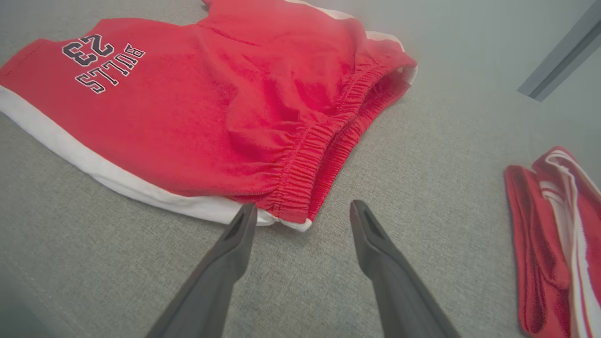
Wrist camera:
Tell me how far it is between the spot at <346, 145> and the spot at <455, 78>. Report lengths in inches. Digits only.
8.1

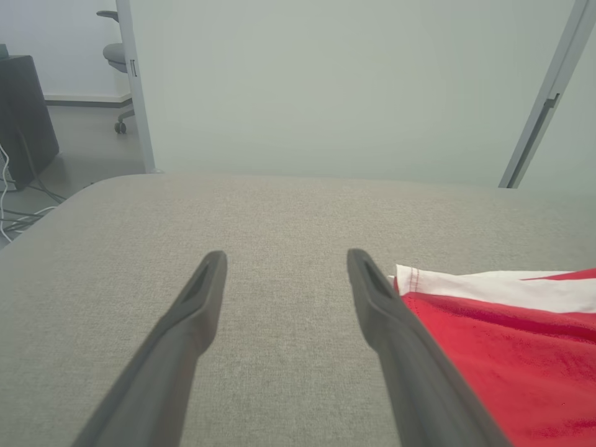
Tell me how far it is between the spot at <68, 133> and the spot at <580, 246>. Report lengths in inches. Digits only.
103.8

